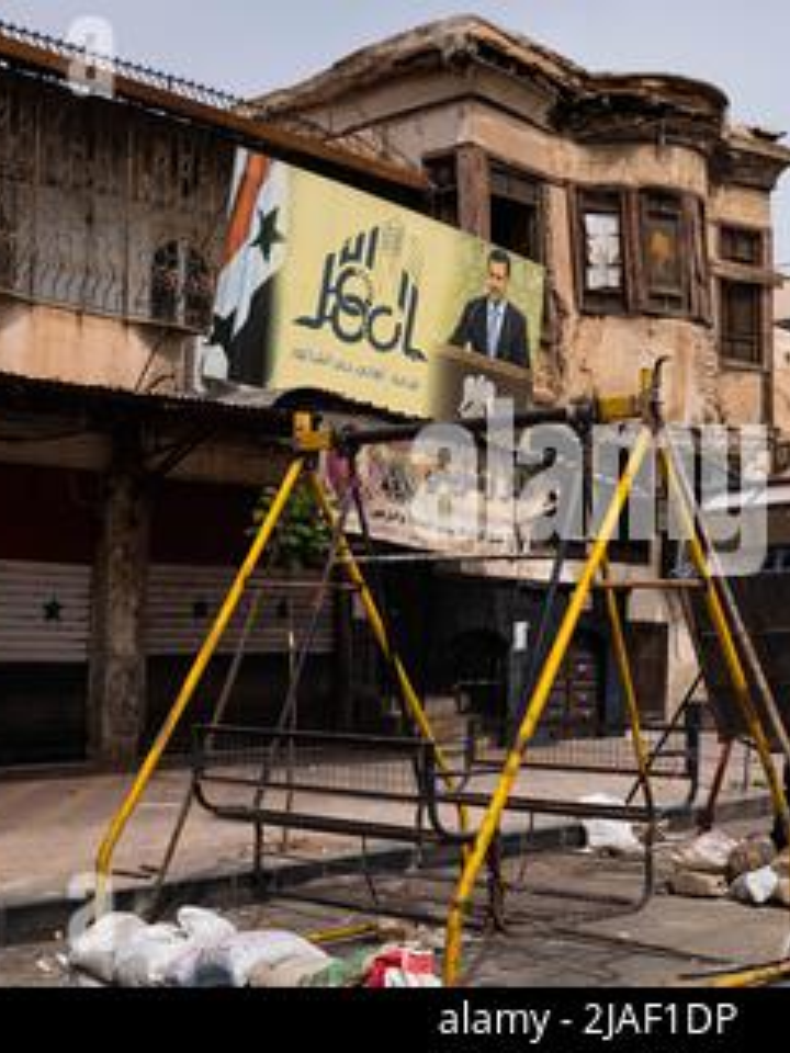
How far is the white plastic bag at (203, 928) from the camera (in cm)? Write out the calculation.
Edges: (179, 908), (225, 939)
Actual span ~ 25.6 cm
Apparent span = sqrt((225 - 179)**2 + (939 - 908)**2) = 55 px
Focal length ~ 1350 px
Distance = focal length * actual span / apparent span = 1350 * 25.6 / 55 = 628.4 cm
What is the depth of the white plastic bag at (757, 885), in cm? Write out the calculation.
Edges: (730, 885), (778, 885)
Actual span ~ 28.8 cm
Apparent span = 778 - 730 = 48 px
Distance = focal length * actual span / apparent span = 1350 * 28.8 / 48 = 810.0 cm
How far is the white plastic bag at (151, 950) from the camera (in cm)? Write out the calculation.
Edges: (117, 952), (185, 952)
Actual span ~ 29.1 cm
Apparent span = 185 - 117 = 68 px
Distance = focal length * actual span / apparent span = 1350 * 29.1 / 68 = 577.7 cm
